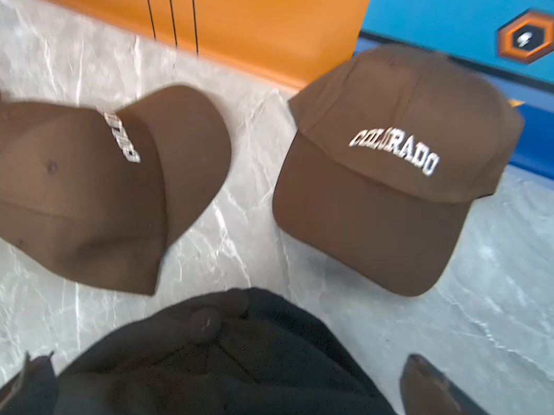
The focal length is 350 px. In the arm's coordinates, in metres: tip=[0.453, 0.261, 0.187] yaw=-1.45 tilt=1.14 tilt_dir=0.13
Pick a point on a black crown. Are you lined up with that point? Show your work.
Black crown: pixel (226, 410)
Going straight down, the gripper lands at: (229, 383)
Error right in the picture ≈ -0.001 m
Error up in the picture ≈ -0.007 m
Picture right, in the arm's axes = (cos(yaw), sin(yaw)) = (cos(-1.45), sin(-1.45)) = (0.121, -0.993)
Picture up, in the arm's axes = (-sin(yaw), cos(yaw)) = (0.993, 0.121)
Move = error right × picture right + error up × picture up = -0.001 × (0.121, -0.993) + (-0.007) × (0.993, 0.121) = (-0.007, 0.000) m
New position = tip + move = (0.453, 0.261) + (-0.007, 0.000) = (0.446, 0.261) m
Distance to move = √((-0.007)² + 0.000²) = 0.007 m
Lined up (within 0.02 m)? 0.007 < 0.02, so yes
